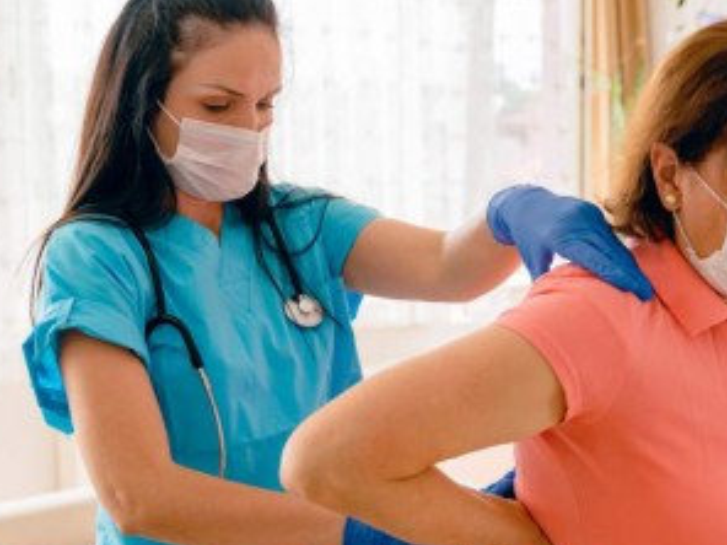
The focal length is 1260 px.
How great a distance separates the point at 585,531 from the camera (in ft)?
3.47

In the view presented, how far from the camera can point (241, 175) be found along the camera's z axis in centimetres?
135

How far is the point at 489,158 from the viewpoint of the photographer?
3776 mm

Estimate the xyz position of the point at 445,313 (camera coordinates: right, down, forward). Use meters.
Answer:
(0.24, 0.12, 3.72)

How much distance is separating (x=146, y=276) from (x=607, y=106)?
293 centimetres

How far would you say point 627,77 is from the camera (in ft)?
13.0

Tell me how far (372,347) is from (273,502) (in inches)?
98.4

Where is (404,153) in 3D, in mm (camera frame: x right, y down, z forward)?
(116, -339, 3593)

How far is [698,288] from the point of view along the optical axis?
3.60 ft

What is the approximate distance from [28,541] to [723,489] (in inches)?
60.9

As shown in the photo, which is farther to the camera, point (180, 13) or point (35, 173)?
point (35, 173)

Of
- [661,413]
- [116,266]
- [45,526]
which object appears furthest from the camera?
[45,526]

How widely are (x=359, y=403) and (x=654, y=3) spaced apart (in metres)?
3.25

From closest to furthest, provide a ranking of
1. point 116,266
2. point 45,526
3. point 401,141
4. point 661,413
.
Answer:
point 661,413 → point 116,266 → point 45,526 → point 401,141

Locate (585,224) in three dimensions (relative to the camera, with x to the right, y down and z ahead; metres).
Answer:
(0.21, -0.05, 1.19)

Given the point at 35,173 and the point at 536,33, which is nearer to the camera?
the point at 35,173

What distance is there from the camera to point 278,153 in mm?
3402

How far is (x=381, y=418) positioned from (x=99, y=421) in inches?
12.4

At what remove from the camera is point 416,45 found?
355 cm

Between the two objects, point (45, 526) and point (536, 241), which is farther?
point (45, 526)

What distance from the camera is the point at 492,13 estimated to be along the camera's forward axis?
12.1 feet

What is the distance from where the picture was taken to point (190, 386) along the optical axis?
1.25 metres

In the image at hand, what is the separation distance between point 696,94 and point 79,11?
7.26 ft
